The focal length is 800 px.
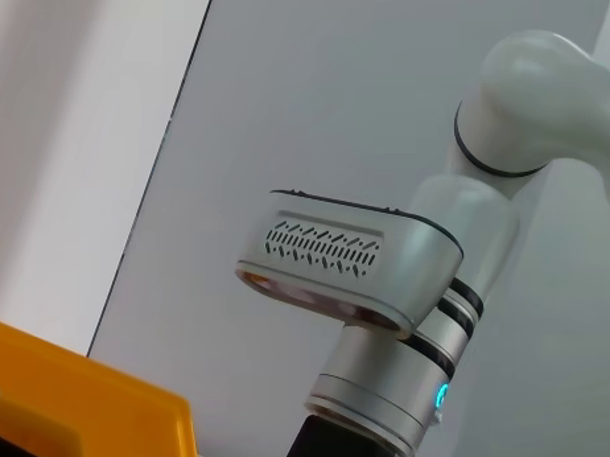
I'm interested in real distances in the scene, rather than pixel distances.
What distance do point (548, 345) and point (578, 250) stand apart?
0.329 metres

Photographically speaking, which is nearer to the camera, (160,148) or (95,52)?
(95,52)

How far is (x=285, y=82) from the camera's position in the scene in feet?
2.893

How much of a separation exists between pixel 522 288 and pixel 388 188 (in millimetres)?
1981

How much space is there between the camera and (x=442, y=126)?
33.36 inches

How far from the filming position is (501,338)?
8.897 ft

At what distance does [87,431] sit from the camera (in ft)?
1.615

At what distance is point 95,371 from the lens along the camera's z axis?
1.635 feet

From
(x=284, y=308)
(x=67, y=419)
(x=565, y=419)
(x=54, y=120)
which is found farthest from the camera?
(x=565, y=419)

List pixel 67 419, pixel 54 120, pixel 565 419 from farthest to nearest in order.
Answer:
pixel 565 419 > pixel 54 120 > pixel 67 419

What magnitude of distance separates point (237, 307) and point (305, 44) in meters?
0.295

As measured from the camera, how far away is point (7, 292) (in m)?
0.696

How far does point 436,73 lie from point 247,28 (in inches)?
8.38

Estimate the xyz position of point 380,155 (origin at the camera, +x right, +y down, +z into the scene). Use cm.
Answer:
(8.0, -7.7, 85.4)

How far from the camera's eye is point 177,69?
2.882 ft

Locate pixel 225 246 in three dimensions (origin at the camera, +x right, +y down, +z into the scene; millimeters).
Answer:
(-87, 19, 872)

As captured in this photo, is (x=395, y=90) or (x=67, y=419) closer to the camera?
(x=67, y=419)

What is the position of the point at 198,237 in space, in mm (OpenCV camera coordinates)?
(-117, 9, 878)

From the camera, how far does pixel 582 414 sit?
265.9cm

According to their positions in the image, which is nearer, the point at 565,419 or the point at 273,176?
the point at 273,176

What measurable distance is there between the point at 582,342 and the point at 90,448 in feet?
7.953

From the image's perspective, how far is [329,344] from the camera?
2.752ft

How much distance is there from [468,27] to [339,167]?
19.6 cm
